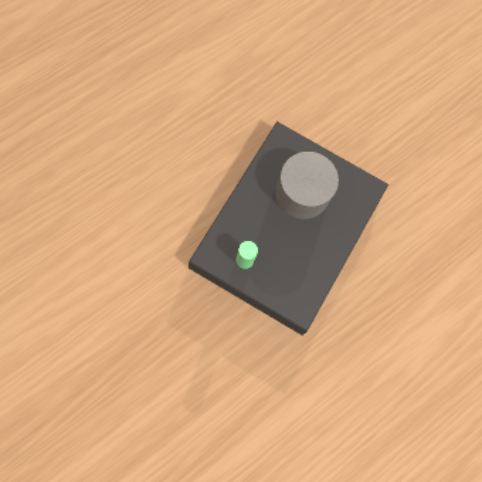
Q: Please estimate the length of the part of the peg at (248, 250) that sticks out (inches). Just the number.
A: 0.6
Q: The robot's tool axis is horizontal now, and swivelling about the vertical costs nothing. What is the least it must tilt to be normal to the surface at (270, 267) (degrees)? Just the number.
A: 90
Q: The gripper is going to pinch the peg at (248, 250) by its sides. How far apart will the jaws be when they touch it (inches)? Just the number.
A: 0.3
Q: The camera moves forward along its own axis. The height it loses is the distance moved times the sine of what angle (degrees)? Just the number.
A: 74
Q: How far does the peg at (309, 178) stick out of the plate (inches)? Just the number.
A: 0.6
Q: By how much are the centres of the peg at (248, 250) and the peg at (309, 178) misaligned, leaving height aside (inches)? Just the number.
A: 1.4
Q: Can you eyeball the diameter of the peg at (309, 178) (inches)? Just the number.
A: 0.8
